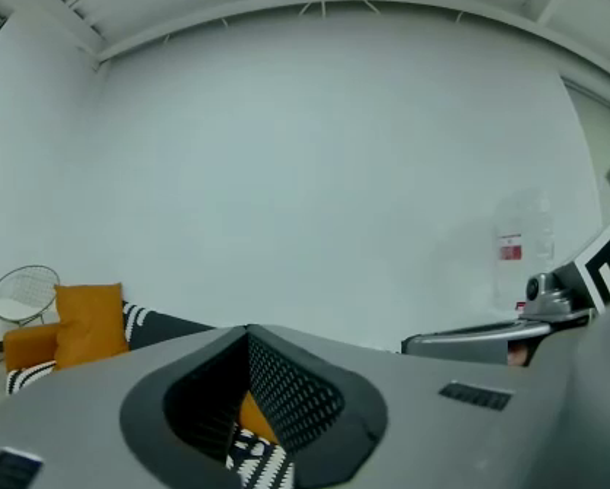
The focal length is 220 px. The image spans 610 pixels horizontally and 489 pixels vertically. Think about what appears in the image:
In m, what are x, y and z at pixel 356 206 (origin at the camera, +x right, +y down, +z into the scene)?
(0.246, -0.174, 1.039)

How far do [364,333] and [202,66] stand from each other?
1.899 meters

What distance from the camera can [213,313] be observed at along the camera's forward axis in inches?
40.27

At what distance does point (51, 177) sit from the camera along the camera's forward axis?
0.931 meters

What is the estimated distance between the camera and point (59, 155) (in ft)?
3.128

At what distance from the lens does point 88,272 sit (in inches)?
41.05

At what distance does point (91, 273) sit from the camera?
3.420ft

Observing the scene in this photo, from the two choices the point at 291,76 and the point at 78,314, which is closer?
the point at 78,314

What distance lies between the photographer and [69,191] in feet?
3.539

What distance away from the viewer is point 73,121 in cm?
100.9

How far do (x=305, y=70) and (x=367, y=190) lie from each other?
32.10 inches

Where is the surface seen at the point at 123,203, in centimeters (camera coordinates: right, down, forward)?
(-113.4, -23.4, 106.6)

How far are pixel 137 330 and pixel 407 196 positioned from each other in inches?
60.83

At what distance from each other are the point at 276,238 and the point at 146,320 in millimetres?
835

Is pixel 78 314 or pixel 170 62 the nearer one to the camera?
pixel 78 314

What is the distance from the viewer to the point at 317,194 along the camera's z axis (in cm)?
104.8

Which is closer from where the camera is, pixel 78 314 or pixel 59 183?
pixel 78 314

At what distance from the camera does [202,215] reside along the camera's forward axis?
3.458 ft

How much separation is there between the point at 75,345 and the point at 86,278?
62.6 centimetres

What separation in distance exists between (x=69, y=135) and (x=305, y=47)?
200.7 centimetres

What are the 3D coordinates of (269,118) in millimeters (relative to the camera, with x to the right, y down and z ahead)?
(-174, -689, 1076)
